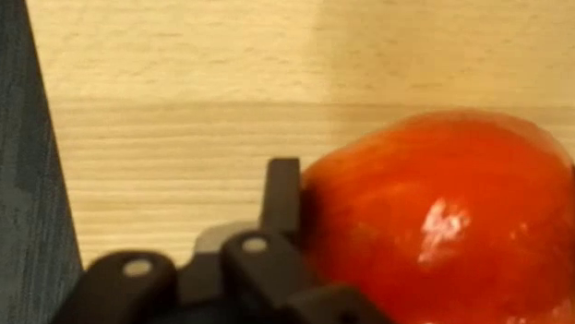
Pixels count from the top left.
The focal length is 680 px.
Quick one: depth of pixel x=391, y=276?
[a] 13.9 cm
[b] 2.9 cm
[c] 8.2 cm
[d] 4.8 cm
a
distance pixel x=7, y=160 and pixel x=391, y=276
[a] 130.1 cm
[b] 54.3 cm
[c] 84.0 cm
a
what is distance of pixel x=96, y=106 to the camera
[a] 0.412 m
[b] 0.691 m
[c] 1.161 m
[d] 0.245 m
d
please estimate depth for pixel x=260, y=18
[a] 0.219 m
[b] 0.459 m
a
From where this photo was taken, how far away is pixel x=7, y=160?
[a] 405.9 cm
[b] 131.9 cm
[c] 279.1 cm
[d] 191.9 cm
b
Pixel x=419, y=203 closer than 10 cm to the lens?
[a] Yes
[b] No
b
